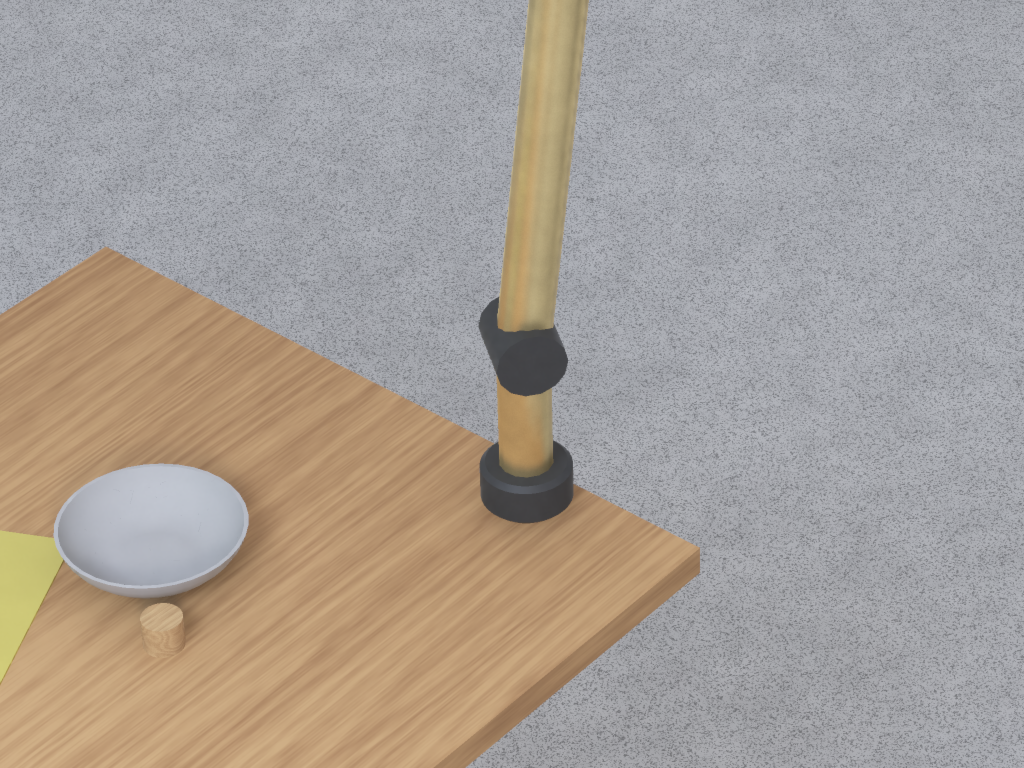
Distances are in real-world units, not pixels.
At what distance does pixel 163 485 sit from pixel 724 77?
1.806 m

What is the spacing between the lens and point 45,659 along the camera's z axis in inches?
104.01

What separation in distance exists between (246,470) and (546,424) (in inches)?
9.59

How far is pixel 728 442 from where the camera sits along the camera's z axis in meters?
3.888

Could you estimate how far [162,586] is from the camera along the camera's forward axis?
264.8cm

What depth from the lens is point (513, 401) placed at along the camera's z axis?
2.694m

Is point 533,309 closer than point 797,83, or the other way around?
point 533,309

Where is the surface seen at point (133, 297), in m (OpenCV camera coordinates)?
(-0.301, -0.069, 2.981)

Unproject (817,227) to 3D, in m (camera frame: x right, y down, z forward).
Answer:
(0.341, -0.175, 4.189)

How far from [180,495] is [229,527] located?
0.176 ft

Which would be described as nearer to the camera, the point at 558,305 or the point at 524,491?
the point at 524,491

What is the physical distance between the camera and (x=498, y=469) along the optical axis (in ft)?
8.998

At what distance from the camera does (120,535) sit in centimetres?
274.1

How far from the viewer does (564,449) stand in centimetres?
276.0

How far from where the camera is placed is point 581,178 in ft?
14.030

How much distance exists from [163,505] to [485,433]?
117.7 cm

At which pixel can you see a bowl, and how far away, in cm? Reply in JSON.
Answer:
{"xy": [151, 529], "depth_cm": 274.6}

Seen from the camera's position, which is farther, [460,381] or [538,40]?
[460,381]
